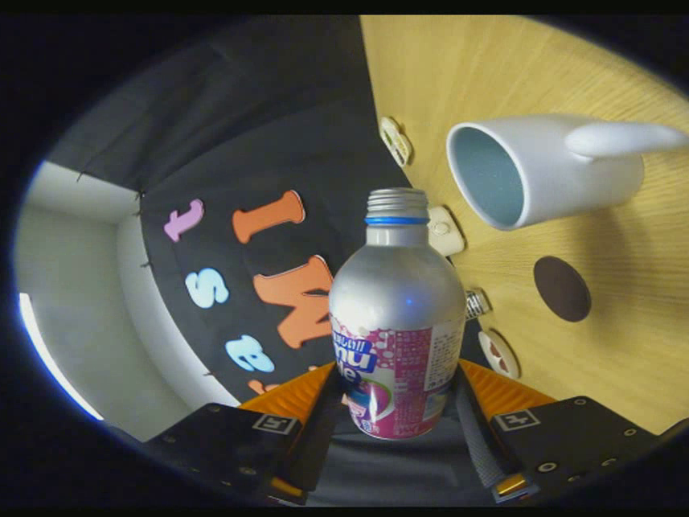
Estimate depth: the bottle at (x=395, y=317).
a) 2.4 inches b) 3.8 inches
b
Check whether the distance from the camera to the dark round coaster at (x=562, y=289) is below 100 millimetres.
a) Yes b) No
b
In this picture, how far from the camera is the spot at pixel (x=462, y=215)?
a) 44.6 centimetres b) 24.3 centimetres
a
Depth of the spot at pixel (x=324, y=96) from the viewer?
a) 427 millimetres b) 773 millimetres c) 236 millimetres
b
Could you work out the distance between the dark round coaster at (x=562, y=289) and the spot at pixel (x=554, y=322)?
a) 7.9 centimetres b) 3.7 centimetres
a
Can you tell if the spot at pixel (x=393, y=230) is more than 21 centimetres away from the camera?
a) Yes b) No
b
